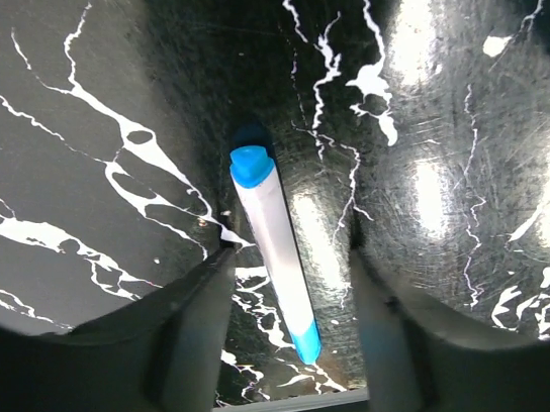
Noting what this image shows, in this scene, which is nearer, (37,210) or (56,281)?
(37,210)

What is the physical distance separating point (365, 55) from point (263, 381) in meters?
0.197

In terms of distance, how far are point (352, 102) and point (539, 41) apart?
47mm

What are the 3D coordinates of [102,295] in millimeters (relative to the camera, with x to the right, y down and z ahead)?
(-74, 38, 172)

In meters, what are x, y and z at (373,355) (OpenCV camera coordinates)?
(0.025, 0.037, 0.097)

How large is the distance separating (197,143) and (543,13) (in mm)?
94

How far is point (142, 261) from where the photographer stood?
0.155 metres

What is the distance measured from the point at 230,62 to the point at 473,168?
0.080 m

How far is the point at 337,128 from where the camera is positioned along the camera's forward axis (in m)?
0.111

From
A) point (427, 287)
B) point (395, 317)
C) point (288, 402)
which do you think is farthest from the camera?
point (288, 402)

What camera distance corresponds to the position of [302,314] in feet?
0.538

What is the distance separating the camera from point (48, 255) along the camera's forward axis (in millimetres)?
154

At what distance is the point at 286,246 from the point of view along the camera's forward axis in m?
0.136

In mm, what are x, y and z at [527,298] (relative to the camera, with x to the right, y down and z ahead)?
(112, 41, 168)

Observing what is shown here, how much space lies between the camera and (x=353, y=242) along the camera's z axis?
0.145 meters

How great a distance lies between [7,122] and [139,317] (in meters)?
0.074

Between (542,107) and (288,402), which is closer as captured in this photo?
(542,107)

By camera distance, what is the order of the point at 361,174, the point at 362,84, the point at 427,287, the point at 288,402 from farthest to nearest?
the point at 288,402 > the point at 427,287 > the point at 361,174 > the point at 362,84

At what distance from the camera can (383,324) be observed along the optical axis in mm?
85

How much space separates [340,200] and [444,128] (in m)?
0.039

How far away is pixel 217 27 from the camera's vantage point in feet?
0.305

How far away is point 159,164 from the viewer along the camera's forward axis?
122 millimetres

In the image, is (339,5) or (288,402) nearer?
(339,5)
